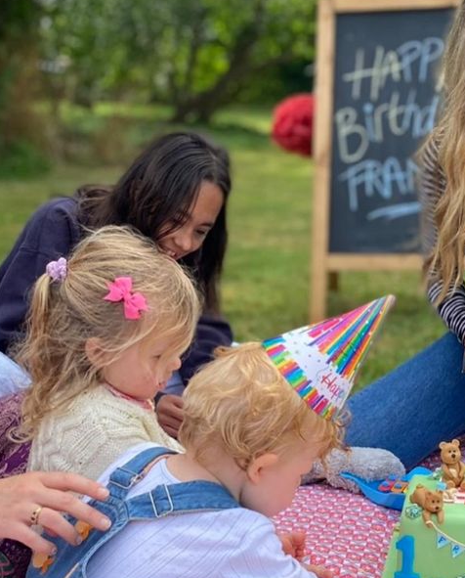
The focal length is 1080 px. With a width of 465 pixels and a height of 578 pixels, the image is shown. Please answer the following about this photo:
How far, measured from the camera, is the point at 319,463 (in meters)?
3.00

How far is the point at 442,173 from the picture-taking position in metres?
3.05

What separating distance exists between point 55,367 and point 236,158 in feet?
34.4

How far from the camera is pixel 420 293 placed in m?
5.87

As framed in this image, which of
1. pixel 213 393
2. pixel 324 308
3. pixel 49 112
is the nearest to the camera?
pixel 213 393

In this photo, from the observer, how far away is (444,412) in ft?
10.2

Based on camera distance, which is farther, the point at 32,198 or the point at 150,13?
the point at 150,13

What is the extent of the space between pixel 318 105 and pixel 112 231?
296 cm

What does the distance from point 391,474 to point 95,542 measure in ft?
4.52

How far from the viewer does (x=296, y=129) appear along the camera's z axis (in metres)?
5.45

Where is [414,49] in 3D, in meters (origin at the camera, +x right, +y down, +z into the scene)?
(0.87, -1.13, 5.19)

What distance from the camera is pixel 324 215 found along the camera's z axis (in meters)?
5.12

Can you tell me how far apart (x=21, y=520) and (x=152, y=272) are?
561 mm

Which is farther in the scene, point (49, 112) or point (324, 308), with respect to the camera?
point (49, 112)

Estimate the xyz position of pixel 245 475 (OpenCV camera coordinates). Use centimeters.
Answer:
(2, 31, 180)

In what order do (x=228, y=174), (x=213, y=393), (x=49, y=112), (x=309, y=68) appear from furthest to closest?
(x=309, y=68) > (x=49, y=112) > (x=228, y=174) > (x=213, y=393)

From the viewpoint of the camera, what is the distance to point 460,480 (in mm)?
2406

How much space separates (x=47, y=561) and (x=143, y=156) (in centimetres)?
127

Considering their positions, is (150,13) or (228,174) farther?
(150,13)

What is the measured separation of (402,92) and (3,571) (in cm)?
358

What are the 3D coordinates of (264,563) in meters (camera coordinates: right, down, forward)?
(0.05, 0.44, 1.71)

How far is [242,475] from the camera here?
1801 millimetres

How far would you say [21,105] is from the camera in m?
10.0
